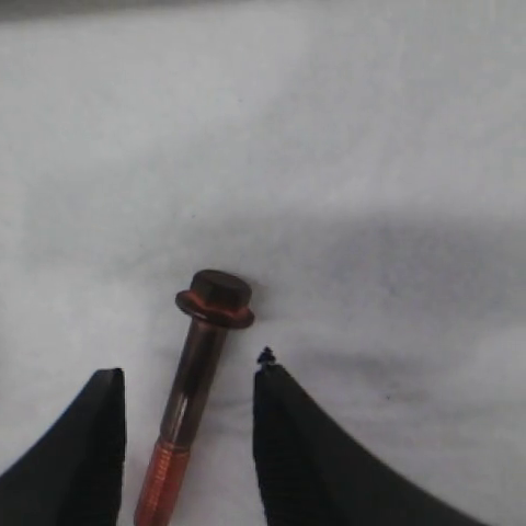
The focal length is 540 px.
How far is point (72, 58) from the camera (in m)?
0.152
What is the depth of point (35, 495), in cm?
7.3
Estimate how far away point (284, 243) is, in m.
0.150
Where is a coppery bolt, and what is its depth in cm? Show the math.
Pixel: (181, 416)
Endpoints: (180, 490), (221, 271)
Size in the image = sqrt((221 - 180)**2 + (490 - 271)**2) = 223 px
Physical size ~ 6.2 cm
Distance from the camera = focal length * physical size / size in the image = 540 * 6.2 / 223 = 15.0 cm
